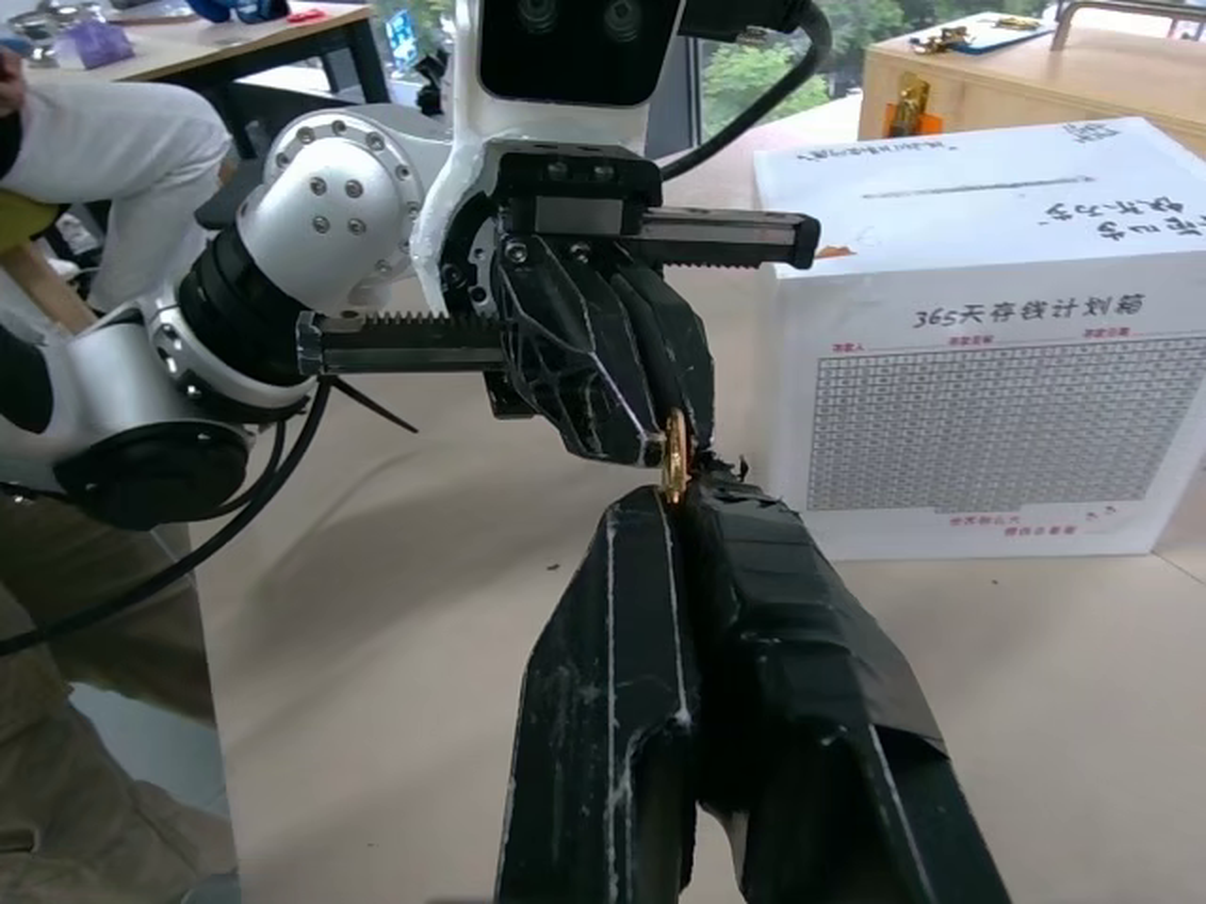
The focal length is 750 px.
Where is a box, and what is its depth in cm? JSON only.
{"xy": [982, 387], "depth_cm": 27.3}
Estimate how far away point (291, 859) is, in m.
0.267
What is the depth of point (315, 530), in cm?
38.8
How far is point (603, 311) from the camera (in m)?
0.147
